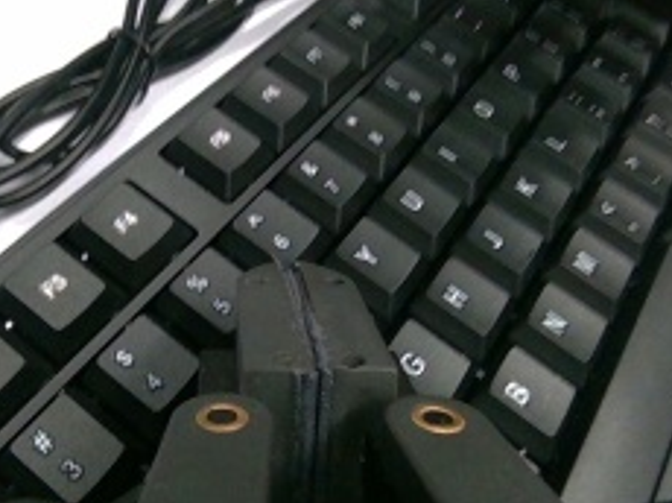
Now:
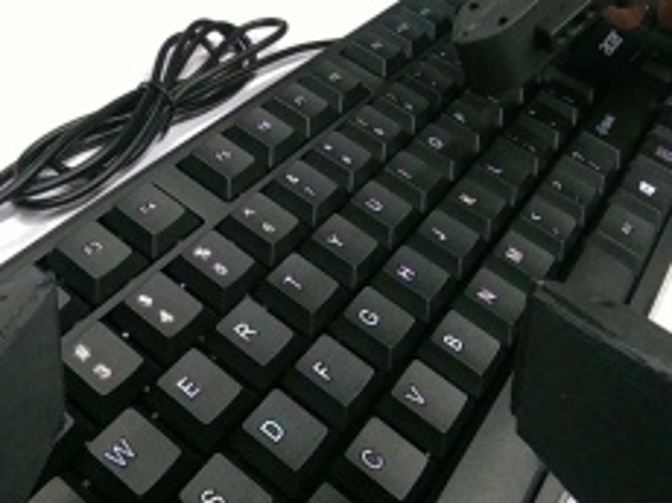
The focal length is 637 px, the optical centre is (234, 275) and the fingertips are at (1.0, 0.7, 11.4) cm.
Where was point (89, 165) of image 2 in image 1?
[50, 147]
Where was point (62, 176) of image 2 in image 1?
[17, 166]
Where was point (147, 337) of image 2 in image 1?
[129, 409]
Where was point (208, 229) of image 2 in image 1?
[204, 245]
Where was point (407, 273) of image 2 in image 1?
[457, 298]
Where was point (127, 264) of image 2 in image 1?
[98, 305]
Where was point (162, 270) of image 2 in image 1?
[144, 310]
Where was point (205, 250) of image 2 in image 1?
[201, 279]
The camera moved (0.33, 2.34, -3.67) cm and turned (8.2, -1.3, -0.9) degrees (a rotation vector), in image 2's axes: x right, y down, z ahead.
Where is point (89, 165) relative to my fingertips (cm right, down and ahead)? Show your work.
Match in image 1: (50, 147)
Lens distortion: small
Without the rotation = (50, 147) rotated by (-8.2, 1.3, 0.9) degrees = (70, 238)
Shift in y = 238 - 165 = 73 px
Pixels from centre = 238 - 275 = -37 px
Depth = (focal length * move down - pixels from centre * move ahead) / shift = (637 * 2.34 - (-37) * (-3.67)) / 73 = (1490.58 - 135.79) / 73 = 1354.79 / 73 = 18.6 cm
Right of the camera = (x - centre x) * depth / focal length = (89 - 234) * 18.6 / 637 = -4.2 cm
Down from the camera = (y - centre y) * depth / focal length = (165 - 275) * 18.6 / 637 = -3.2 cm
From the fingertips = (right, down, depth) - fingertips = (-4.2, -3.2, 18.6) - (1.0, 0.7, 11.4) = (-5.2, -3.9, 7.2) cm
Would closing now pinch that exact spot? no
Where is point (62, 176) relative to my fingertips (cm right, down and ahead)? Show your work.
Match in image 1: (17, 166)
Lens distortion: small
Without the rotation = (17, 166) rotated by (-8.2, 1.3, 0.9) degrees = (37, 255)
Shift in y = 255 - 176 = 79 px
Pixels from centre = 255 - 275 = -20 px
Depth = (focal length * move down - pixels from centre * move ahead) / shift = (637 * 2.34 - (-20) * (-3.67)) / 79 = (1490.58 - 73.4) / 79 = 1417.18 / 79 = 17.9 cm
Right of the camera = (x - centre x) * depth / focal length = (62 - 234) * 17.9 / 637 = -4.8 cm
Down from the camera = (y - centre y) * depth / focal length = (176 - 275) * 17.9 / 637 = -2.8 cm
From the fingertips = (right, down, depth) - fingertips = (-4.8, -2.8, 17.9) - (1.0, 0.7, 11.4) = (-5.8, -3.5, 6.5) cm
Would closing now pinch that exact spot? no
